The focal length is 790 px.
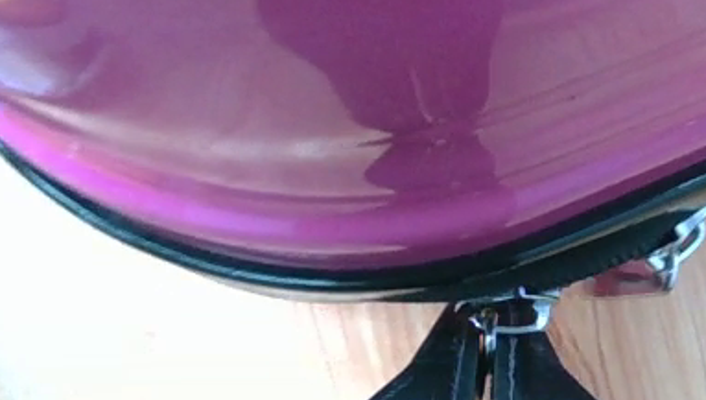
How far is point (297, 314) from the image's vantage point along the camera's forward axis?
241 millimetres

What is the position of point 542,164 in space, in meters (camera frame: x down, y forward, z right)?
(-0.004, 0.092, 0.023)

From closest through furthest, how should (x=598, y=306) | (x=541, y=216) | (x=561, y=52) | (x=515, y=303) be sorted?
1. (x=561, y=52)
2. (x=541, y=216)
3. (x=515, y=303)
4. (x=598, y=306)

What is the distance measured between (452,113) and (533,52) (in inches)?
0.42

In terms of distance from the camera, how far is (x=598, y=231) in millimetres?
106

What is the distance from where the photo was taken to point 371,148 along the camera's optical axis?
88 millimetres

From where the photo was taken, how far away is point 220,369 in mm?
240

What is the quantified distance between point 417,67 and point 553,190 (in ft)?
0.093

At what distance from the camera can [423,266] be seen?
106 millimetres

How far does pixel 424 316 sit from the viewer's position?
237mm

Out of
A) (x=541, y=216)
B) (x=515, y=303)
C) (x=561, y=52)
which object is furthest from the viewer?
(x=515, y=303)

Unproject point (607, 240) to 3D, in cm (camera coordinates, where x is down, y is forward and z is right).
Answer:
(0.6, 10.9, 3.7)

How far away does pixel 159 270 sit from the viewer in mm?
248

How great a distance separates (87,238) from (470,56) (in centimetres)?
19.9

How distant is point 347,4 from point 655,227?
0.201 feet

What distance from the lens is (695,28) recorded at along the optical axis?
81mm

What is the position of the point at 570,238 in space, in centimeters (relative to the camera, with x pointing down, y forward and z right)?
(0.5, 10.7, 3.0)

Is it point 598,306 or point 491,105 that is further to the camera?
point 598,306

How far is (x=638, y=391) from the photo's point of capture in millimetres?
225

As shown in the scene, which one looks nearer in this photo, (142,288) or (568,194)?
(568,194)

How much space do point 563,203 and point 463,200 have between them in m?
0.014

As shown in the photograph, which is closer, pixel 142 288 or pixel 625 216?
pixel 625 216

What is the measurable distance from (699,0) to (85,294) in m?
0.211
